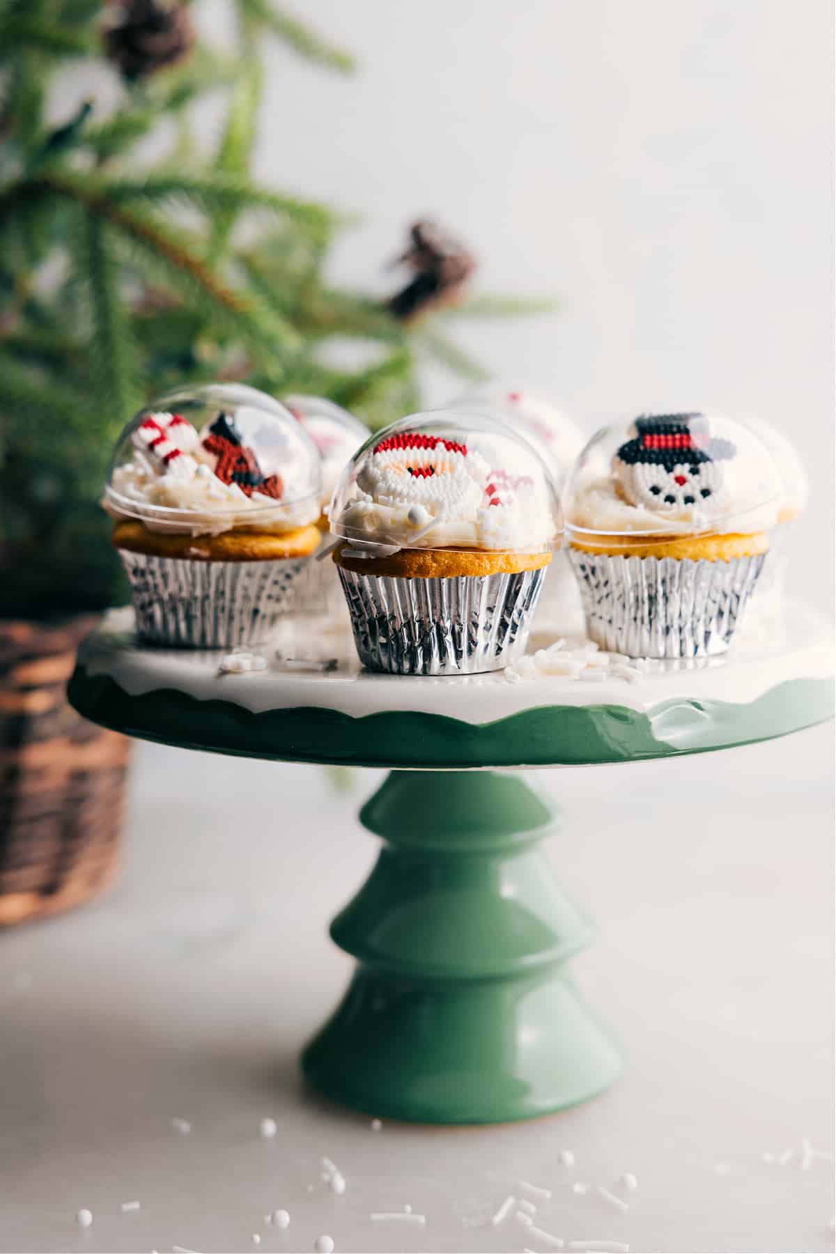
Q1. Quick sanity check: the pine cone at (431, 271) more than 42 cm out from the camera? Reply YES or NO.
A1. YES

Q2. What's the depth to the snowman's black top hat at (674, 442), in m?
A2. 0.662 m

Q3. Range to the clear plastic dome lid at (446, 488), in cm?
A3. 63.4 cm

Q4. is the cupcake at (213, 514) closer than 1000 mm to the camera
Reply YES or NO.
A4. YES

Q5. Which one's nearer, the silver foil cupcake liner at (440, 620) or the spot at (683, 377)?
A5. the silver foil cupcake liner at (440, 620)

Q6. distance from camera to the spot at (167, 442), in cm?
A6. 67.7 cm

